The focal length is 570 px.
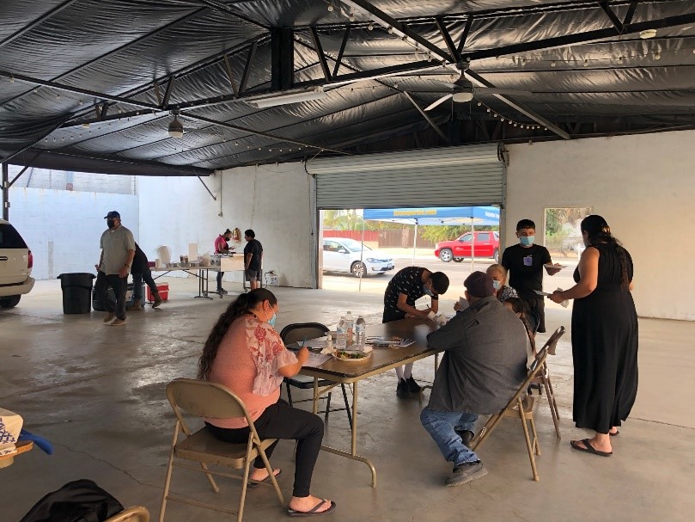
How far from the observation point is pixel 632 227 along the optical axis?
973 cm

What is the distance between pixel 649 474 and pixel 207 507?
99.3 inches

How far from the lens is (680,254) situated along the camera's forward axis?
9336mm

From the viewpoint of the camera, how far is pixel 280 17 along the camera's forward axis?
20.0 ft

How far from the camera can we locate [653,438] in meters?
3.92

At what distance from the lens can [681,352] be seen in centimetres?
684

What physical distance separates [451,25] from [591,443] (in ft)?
13.9

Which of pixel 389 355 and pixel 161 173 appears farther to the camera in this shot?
pixel 161 173

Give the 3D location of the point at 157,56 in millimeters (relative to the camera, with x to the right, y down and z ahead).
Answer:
(-2299, -2476, 6852)

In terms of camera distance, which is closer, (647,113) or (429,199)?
(647,113)

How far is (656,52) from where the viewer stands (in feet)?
17.9

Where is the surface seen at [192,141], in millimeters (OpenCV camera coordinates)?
(-3288, -2539, 12031)

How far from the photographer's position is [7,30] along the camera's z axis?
5.53 meters

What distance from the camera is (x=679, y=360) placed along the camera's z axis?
6.37 m

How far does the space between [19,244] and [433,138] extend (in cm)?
806

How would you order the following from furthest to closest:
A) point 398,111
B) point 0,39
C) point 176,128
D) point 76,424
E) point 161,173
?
point 161,173
point 398,111
point 176,128
point 0,39
point 76,424

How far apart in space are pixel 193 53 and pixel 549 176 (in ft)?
22.0

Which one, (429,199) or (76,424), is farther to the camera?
(429,199)

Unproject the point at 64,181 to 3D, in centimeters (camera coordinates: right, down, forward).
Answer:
(-860, -240, 1717)

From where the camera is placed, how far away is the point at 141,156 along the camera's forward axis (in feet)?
44.2

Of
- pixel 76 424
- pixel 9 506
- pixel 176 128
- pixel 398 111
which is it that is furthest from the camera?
pixel 398 111

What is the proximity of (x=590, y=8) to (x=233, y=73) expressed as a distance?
4.68m

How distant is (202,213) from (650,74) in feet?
41.3
